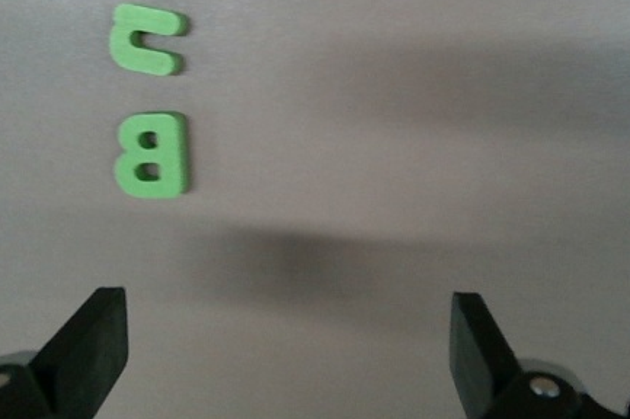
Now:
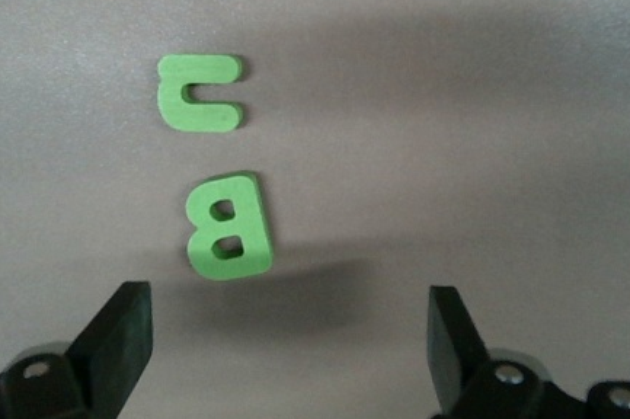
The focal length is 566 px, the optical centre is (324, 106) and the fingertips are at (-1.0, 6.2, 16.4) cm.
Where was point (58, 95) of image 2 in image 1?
[33, 22]
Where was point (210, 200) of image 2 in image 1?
[139, 129]
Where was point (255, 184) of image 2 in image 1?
[179, 123]
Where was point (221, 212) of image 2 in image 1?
[148, 141]
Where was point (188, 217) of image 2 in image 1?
[119, 140]
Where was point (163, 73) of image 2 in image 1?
[117, 18]
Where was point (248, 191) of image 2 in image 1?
[171, 128]
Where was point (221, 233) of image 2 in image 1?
[144, 159]
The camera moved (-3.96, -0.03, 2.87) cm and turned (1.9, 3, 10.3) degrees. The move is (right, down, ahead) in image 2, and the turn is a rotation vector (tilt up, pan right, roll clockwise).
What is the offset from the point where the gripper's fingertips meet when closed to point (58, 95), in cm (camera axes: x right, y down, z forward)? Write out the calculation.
Same point in image 1: (33, 22)
Lens distortion: small
Without the rotation = (33, 22) rotated by (-1.9, -3, -10.3) degrees = (-14, 96)
Parallax in x = -14 - 58 = -72 px
Pixels from centre = -14 - 324 = -338 px
Depth = (focal length · move right - pixels from centre · move ahead) / parallax = (566 · (-3.96) - (-338) · 2.87) / (-72) = (-2241.36 - (-970.06)) / (-72) = -1271.3 / (-72) = 17.7 cm
Right of the camera = (x - centre x) · depth / focal length = (58 - 324) · 17.7 / 566 = -8.3 cm
Down from the camera = (y - centre y) · depth / focal length = (95 - 106) · 17.7 / 566 = -0.3 cm
From the fingertips = (right, down, depth) - fingertips = (-8.3, -0.3, 17.7) - (-1.0, 6.2, 16.4) = (-7.3, -6.5, 1.3) cm
Between the fingers? no
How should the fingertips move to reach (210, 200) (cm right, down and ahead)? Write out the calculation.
Same point in image 1: (139, 129)
Lens distortion: small
Without the rotation = (139, 129) rotated by (-1.9, -3, -10.3) degrees = (114, 184)
Parallax in x = 114 - 210 = -96 px
Pixels from centre = 114 - 324 = -210 px
Depth = (focal length · move right - pixels from centre · move ahead) / parallax = (566 · (-3.96) - (-210) · 2.87) / (-96) = (-2241.36 - (-602.7)) / (-96) = -1638.66 / (-96) = 17.1 cm
Right of the camera = (x - centre x) · depth / focal length = (210 - 324) · 17.1 / 566 = -3.4 cm
Down from the camera = (y - centre y) · depth / focal length = (200 - 106) · 17.1 / 566 = 2.8 cm
From the fingertips = (right, down, depth) - fingertips = (-3.4, 2.8, 17.1) - (-1.0, 6.2, 16.4) = (-2.4, -3.4, 0.7) cm
Between the fingers? no
